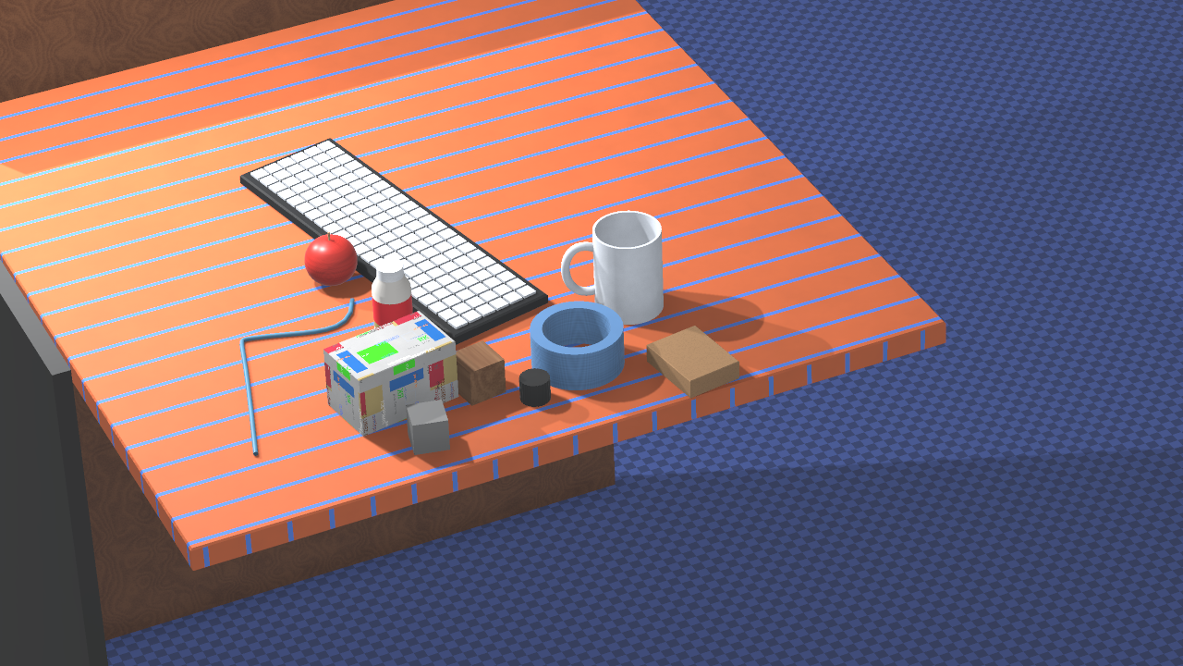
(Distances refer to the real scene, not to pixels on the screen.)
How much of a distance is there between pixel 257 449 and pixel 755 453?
1.536 m

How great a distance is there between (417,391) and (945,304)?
1.820m

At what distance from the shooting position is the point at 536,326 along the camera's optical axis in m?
4.616

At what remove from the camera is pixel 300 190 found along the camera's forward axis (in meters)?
4.916

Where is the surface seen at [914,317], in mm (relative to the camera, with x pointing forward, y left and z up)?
(4691, -361, 17)

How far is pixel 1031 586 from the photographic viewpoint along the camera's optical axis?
567.0cm

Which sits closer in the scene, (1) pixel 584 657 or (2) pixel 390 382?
(2) pixel 390 382

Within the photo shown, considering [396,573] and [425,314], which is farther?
[396,573]

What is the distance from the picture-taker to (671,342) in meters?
4.626

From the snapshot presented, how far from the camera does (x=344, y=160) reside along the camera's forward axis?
4.966 meters

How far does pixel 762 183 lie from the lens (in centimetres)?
492.7

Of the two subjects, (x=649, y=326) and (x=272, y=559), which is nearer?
(x=649, y=326)

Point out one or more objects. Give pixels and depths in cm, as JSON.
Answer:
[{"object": "bottle", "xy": [390, 292], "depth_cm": 464.3}, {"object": "keyboard", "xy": [396, 230], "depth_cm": 483.9}]

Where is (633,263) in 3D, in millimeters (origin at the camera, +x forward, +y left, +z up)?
(4651, -47, 77)

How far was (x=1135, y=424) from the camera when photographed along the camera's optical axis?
5.966m

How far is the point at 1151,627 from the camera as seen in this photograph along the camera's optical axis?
5.591 m

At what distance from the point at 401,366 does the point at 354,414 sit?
0.246 feet

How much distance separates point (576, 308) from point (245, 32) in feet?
2.621
